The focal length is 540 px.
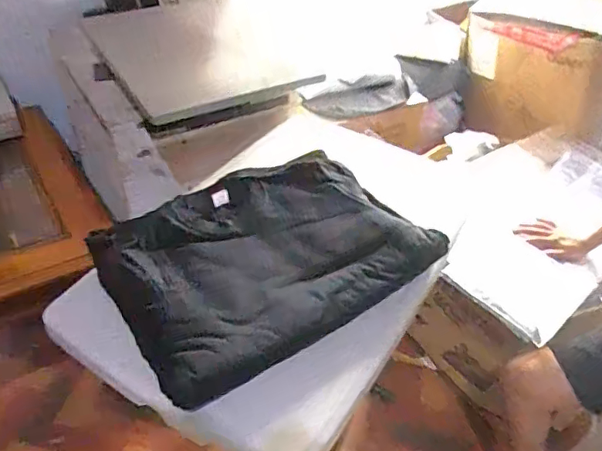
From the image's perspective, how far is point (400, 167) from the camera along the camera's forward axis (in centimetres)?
145.8

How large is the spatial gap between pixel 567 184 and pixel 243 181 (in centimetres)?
94.7

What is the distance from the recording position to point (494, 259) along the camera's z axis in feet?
4.059

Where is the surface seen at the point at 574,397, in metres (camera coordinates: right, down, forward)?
(0.555, 0.348, 1.093)

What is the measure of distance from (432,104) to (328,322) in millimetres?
1250

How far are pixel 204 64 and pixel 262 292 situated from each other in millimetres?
1155

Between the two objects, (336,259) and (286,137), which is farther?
(286,137)

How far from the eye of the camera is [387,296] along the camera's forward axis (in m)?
0.861

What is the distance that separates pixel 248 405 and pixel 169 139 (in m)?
0.630

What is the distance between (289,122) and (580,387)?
87.6 cm

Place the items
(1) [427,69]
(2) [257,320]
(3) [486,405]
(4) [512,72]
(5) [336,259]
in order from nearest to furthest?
(2) [257,320] < (5) [336,259] < (3) [486,405] < (4) [512,72] < (1) [427,69]

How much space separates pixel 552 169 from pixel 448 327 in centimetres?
54.2

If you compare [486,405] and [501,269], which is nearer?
[501,269]

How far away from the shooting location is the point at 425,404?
5.158 feet

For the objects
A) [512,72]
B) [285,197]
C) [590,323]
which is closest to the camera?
[285,197]

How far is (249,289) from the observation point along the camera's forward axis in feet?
2.680

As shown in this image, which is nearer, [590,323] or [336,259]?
[336,259]

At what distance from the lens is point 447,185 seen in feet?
4.746

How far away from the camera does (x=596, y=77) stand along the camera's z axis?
1.623m

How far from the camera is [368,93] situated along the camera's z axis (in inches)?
65.40

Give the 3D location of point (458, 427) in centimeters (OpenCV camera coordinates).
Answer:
(45.2, 57.8, 154.4)

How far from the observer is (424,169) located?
58.24 inches

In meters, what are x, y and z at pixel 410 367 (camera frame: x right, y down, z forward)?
(0.321, 0.414, 1.574)
